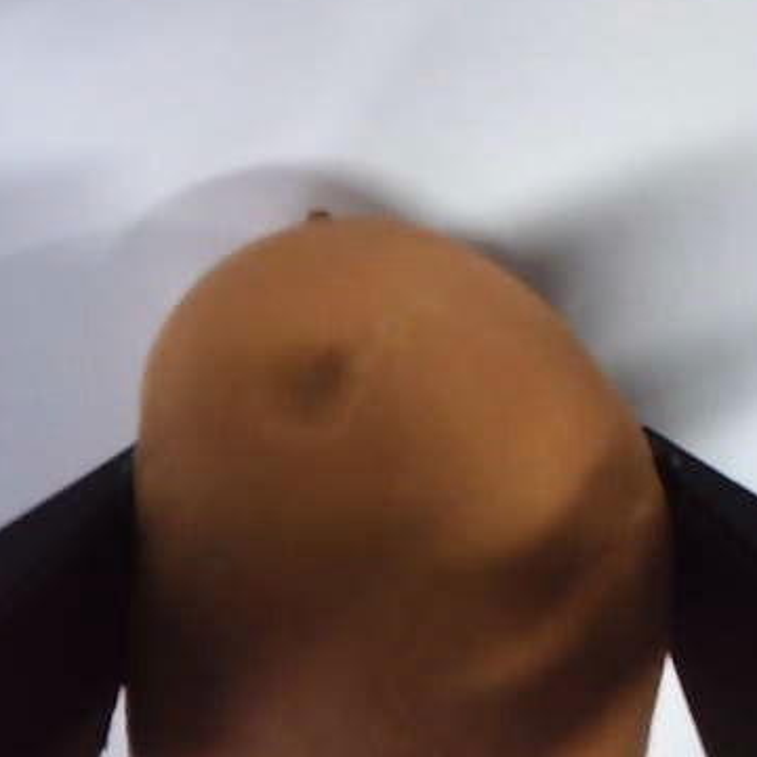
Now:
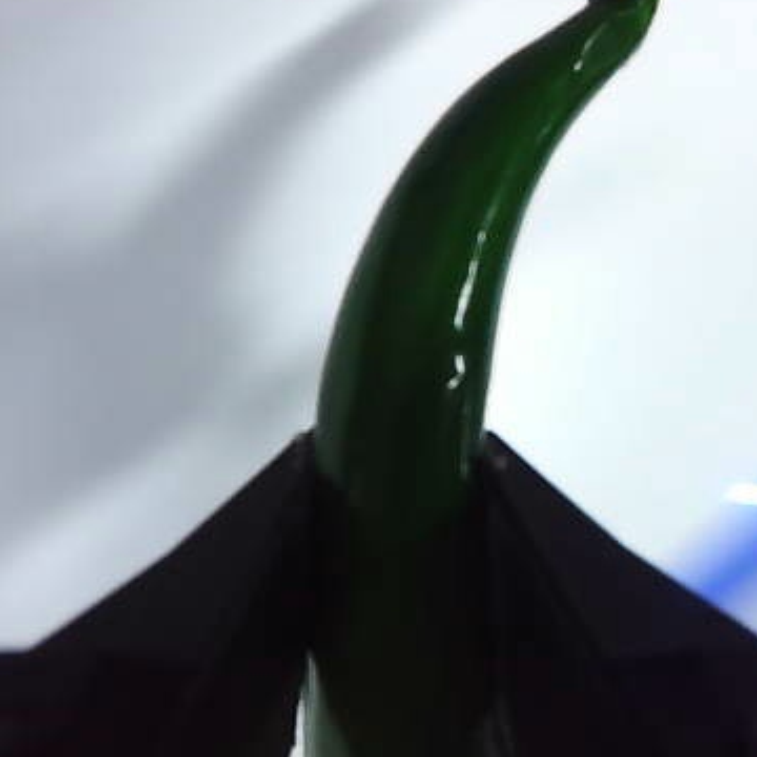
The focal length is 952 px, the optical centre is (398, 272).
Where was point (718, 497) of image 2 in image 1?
out of view
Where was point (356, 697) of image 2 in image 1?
moved
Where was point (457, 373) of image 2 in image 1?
moved
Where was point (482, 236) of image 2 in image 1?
moved
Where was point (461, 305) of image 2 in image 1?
moved
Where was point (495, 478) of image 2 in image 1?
on the gripper
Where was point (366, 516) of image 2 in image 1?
moved
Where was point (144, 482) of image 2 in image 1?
hidden
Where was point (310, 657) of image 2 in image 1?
on the gripper
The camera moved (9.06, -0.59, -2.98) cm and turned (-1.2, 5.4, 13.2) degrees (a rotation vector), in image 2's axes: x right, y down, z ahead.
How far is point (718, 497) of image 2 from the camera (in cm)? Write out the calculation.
In image 1: out of view, so can't triangulate
Depth by eye ≈ 22.7 cm
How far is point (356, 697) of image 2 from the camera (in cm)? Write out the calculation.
In image 1: it moved, so can't triangulate
Depth by eye ≈ 10.5 cm
